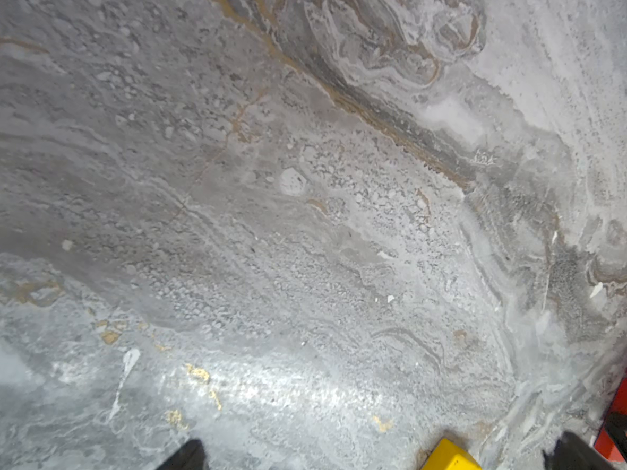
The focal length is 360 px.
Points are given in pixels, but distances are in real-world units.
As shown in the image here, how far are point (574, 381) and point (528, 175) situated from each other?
0.154 meters

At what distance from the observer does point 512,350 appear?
199 mm

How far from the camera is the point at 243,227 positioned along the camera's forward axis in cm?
14.7

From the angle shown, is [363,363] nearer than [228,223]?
No

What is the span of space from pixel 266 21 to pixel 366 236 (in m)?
0.086

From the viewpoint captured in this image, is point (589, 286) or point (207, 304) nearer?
point (207, 304)

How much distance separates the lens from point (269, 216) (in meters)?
0.148

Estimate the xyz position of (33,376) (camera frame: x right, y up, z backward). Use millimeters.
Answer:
(-93, -45, -140)

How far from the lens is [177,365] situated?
151mm

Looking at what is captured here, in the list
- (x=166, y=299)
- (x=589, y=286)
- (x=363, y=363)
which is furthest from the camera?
(x=589, y=286)

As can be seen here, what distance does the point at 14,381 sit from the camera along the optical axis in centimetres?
14.0

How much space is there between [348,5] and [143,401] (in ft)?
0.535

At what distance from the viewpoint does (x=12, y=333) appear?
13.7cm

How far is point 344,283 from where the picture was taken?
16.2 centimetres

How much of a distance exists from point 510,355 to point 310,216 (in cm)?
15.1

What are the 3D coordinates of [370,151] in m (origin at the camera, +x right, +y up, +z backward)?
(0.025, 0.033, -0.153)

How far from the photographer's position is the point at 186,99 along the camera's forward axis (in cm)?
13.4

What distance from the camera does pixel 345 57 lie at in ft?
0.468

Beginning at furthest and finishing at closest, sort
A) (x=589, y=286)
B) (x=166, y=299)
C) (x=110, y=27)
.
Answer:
(x=589, y=286)
(x=166, y=299)
(x=110, y=27)

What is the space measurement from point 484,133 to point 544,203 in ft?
0.191

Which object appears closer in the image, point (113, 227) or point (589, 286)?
point (113, 227)

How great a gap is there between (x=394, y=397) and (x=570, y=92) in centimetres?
18.0

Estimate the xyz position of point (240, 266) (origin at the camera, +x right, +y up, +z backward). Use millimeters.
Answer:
(-27, -12, -149)
